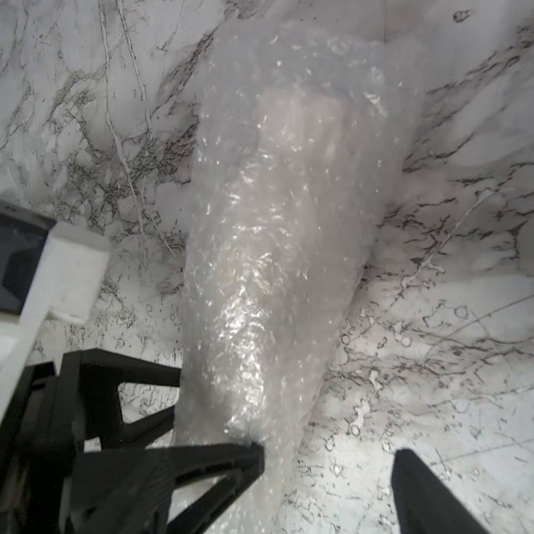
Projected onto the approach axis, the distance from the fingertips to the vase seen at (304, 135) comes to 0.078 m.
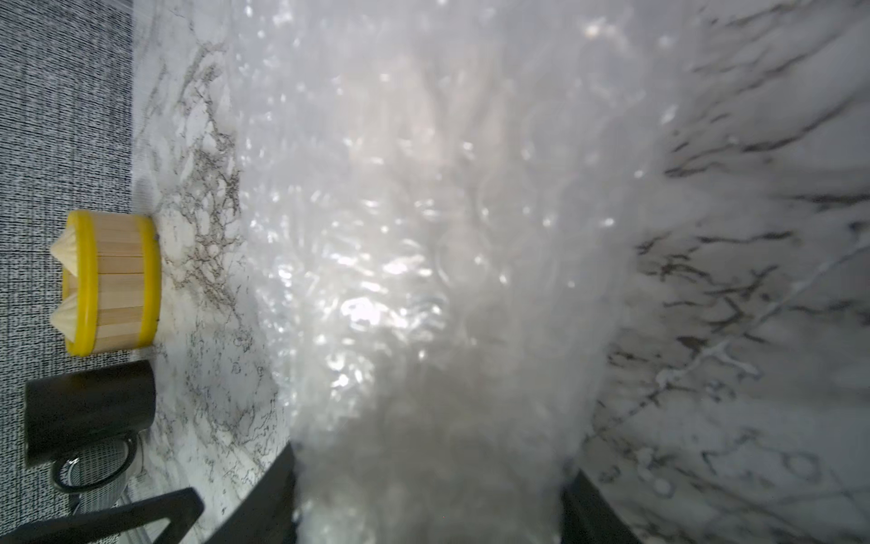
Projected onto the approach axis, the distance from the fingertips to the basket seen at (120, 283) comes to 0.226 m.
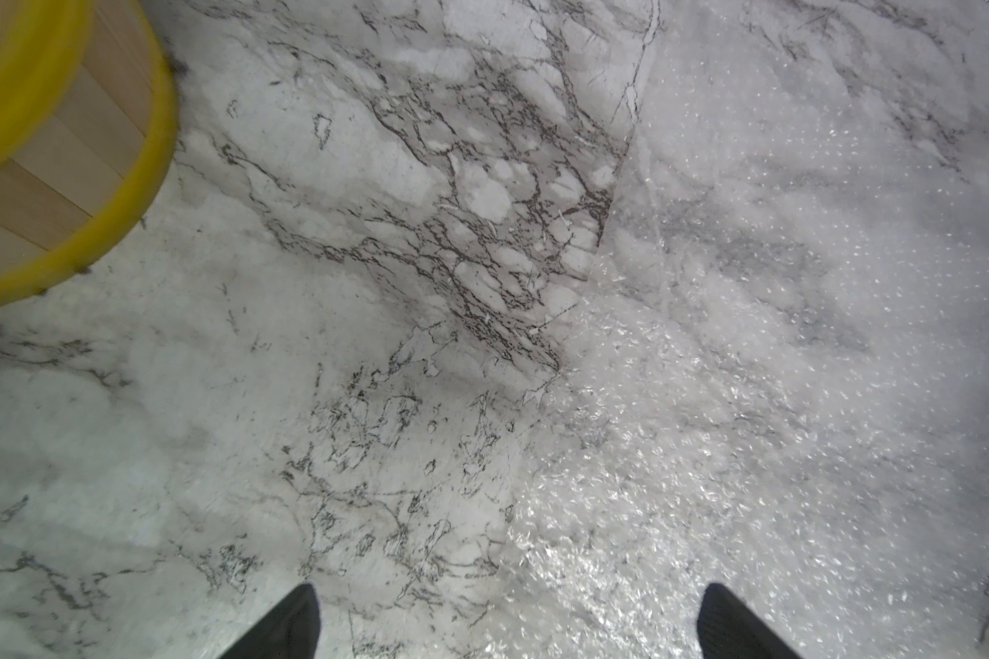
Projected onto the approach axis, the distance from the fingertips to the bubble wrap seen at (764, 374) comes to 0.148 m.
